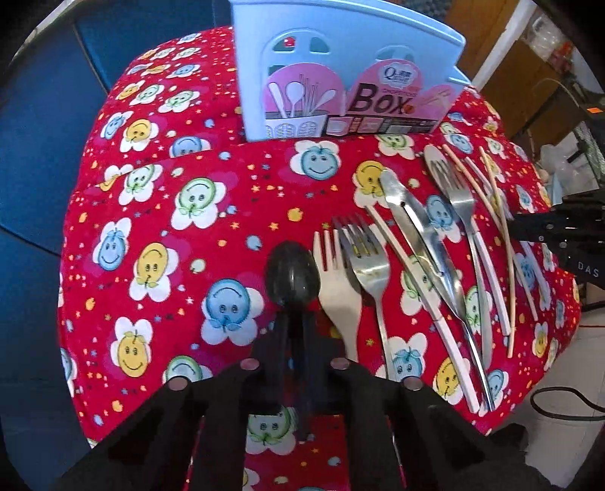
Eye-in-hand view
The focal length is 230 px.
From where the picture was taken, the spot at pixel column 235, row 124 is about 17.8 centimeters away.
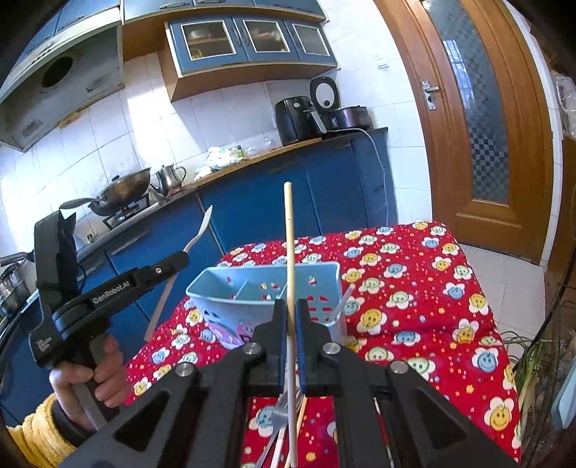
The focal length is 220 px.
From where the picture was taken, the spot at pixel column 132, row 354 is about 63.1 centimeters away.
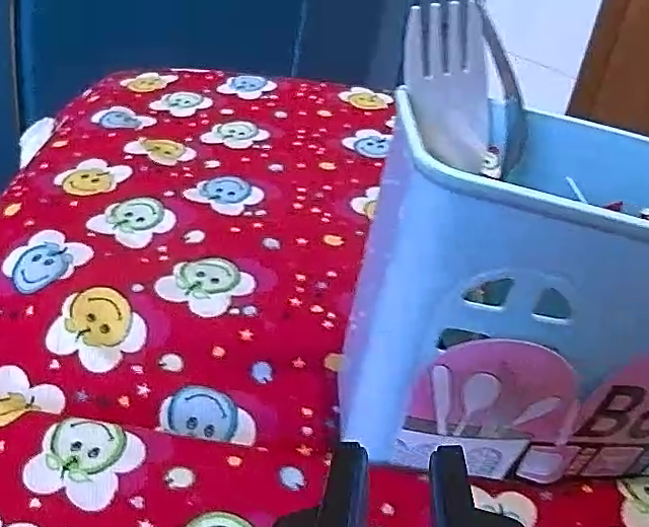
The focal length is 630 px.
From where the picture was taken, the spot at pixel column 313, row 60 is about 97.6 centimeters away.
